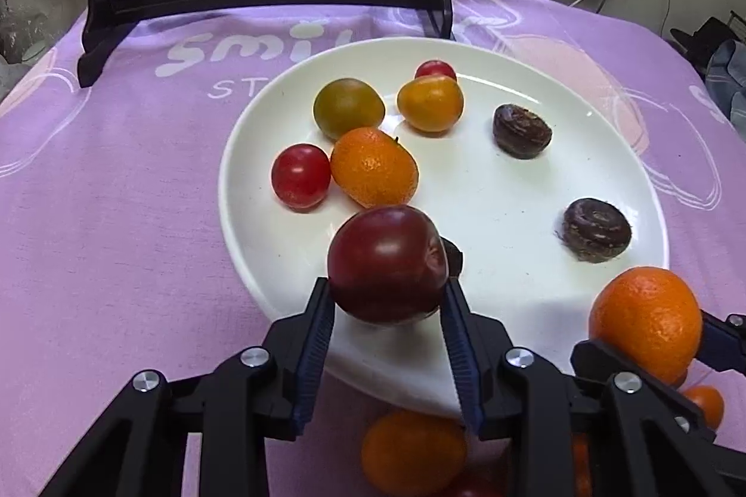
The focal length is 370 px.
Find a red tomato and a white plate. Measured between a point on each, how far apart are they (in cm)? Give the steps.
Red tomato: pixel (300, 170), depth ≈ 17.1 cm
White plate: pixel (498, 205), depth ≈ 20.8 cm
Gap in the image plane ≈ 10.8 cm
Depth gap = 20.8 − 17.1 = 3.7 cm
Distance = √(gap in the image plane² + depth gap²) = √(10.8² + 3.7²) = 11.4 cm
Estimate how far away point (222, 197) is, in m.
0.154
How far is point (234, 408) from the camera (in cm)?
6.0
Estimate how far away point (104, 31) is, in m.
0.263
